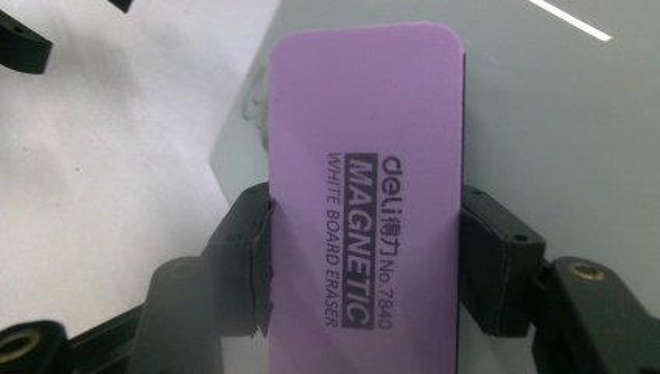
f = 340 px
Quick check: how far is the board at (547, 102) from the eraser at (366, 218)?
6.7 cm

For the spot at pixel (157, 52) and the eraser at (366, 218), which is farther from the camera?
the spot at pixel (157, 52)

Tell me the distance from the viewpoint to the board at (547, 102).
9.8 cm

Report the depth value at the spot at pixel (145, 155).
21.1 cm

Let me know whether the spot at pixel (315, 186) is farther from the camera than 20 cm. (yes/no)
no

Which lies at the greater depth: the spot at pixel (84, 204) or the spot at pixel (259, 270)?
the spot at pixel (84, 204)

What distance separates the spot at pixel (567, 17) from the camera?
9.5 cm

